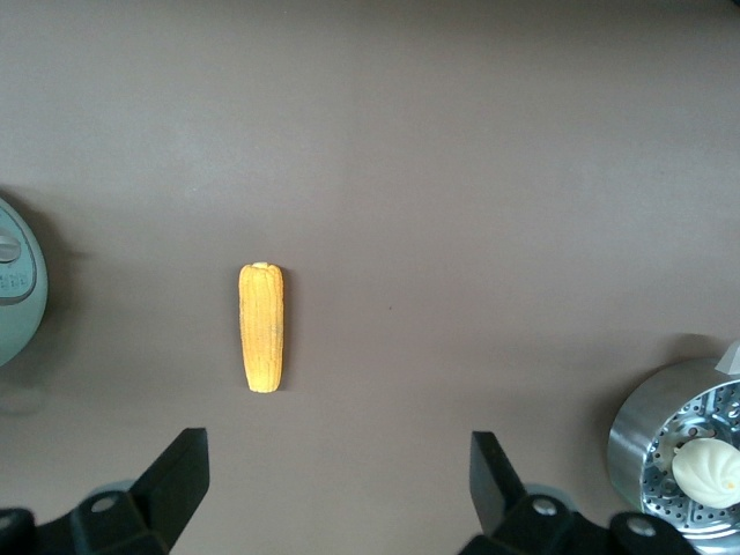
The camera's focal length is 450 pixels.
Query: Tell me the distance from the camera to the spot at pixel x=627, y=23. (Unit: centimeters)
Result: 50.6 cm
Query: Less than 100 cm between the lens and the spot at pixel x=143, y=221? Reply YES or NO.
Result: YES
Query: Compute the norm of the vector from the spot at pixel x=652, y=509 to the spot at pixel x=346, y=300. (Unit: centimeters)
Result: 45.7 cm
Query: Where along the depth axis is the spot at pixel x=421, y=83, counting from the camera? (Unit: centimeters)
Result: 52.1 cm
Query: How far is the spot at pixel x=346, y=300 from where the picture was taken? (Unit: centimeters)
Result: 55.3 cm
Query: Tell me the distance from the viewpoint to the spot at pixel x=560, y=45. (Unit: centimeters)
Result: 51.1 cm
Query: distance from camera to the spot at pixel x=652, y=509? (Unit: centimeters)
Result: 54.6 cm
